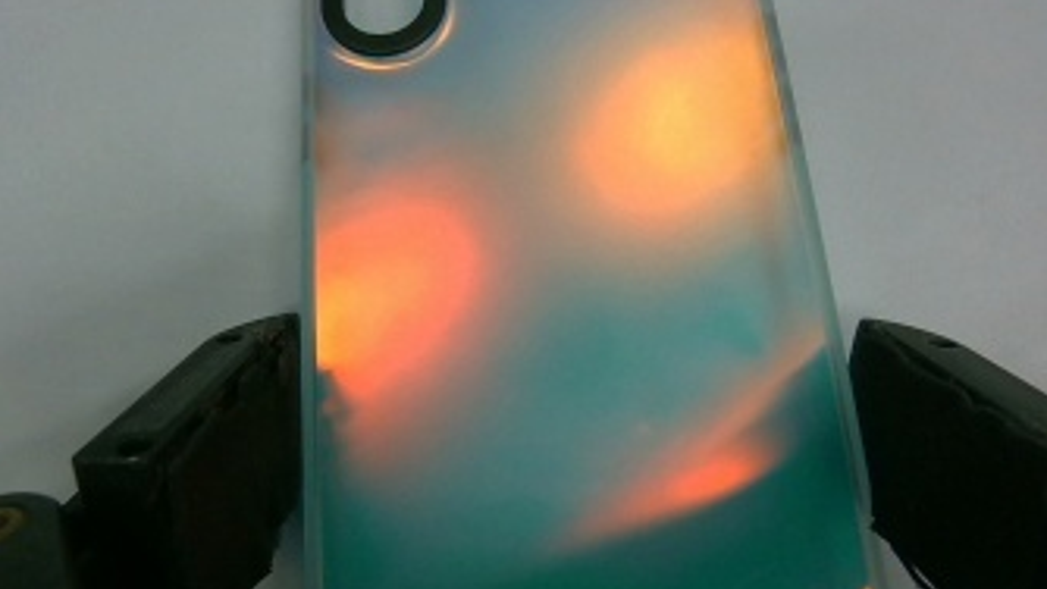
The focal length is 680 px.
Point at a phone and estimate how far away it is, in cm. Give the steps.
Location: (568, 349)
Edges: (305, 335), (838, 335)
Apparent size = 838 - 305 = 533 px
Physical size ≈ 7.2 cm
Depth = focal length * physical size / apparent size = 680 * 7.2 / 533 = 9.2 cm
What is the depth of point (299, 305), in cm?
9.8
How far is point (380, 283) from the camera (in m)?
0.093
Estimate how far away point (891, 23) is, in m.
0.117
